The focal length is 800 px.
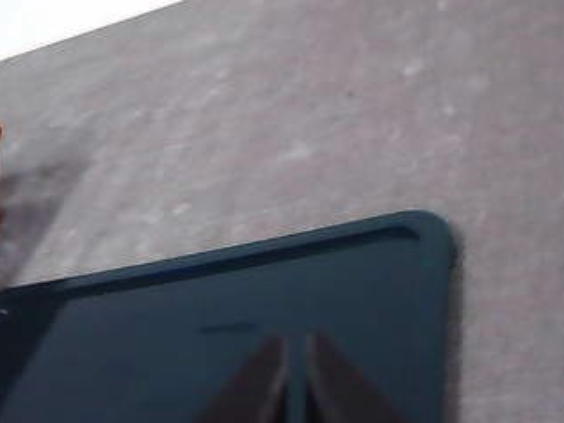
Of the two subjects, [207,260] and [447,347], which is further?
[207,260]

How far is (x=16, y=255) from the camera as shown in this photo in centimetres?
48.3

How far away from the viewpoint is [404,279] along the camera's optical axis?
12.67 inches

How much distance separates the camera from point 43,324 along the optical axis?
1.326ft

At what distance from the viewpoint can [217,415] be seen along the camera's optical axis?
0.310ft

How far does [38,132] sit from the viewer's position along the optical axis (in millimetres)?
639

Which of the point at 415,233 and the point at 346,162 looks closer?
the point at 415,233

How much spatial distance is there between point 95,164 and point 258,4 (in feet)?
0.73

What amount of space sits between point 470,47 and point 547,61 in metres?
0.06

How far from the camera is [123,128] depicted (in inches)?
22.68

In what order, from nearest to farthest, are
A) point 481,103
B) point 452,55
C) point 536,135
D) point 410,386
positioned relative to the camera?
1. point 410,386
2. point 536,135
3. point 481,103
4. point 452,55

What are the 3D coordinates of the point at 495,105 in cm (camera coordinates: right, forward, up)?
(10.8, 40.3, 5.4)

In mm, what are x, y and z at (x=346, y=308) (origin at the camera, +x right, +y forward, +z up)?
(26, 322, -39)

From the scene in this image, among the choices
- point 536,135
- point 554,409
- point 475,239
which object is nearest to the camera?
point 554,409

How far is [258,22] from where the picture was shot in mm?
638

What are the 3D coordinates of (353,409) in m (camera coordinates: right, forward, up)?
(0.008, 0.095, -0.023)

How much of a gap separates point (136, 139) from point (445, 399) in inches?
13.35

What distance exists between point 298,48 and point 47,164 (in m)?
0.20

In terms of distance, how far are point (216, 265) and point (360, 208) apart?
73 millimetres

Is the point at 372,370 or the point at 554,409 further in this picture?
the point at 372,370

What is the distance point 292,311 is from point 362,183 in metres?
0.09

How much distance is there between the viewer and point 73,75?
72.1 centimetres

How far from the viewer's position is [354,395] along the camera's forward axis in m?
0.10
